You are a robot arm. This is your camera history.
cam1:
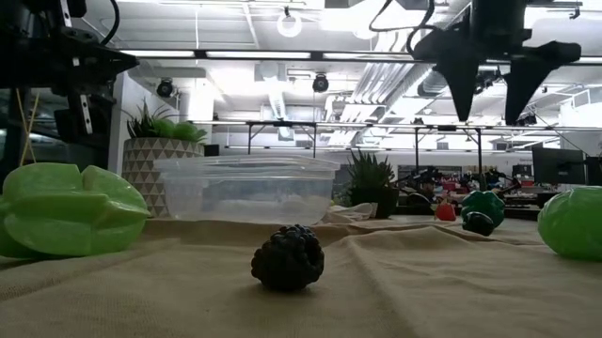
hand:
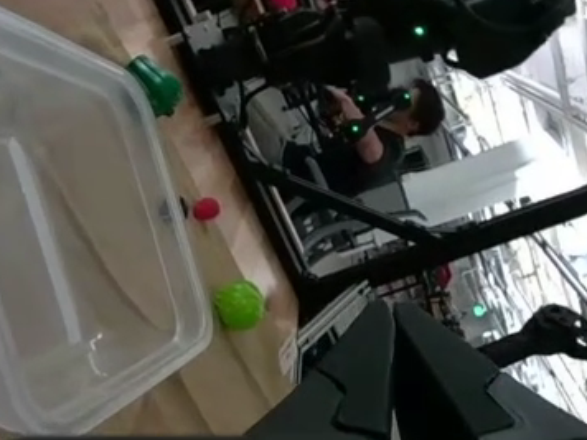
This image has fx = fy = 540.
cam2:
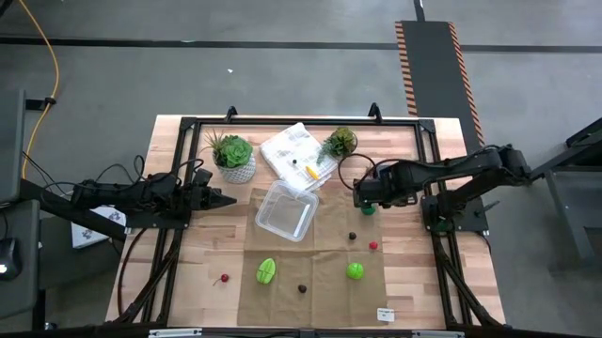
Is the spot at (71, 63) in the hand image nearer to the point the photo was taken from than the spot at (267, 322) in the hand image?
Yep.

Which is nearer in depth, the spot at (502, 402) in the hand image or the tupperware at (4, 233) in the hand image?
The spot at (502, 402) in the hand image is in front.

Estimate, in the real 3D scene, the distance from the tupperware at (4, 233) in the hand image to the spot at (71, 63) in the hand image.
It's about 9.5 centimeters.

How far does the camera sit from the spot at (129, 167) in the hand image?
33.8 centimeters, roughly.

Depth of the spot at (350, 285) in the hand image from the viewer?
Somewhere near 82.1 centimeters.

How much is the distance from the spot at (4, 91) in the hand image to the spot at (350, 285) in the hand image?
59.9 centimeters or so.

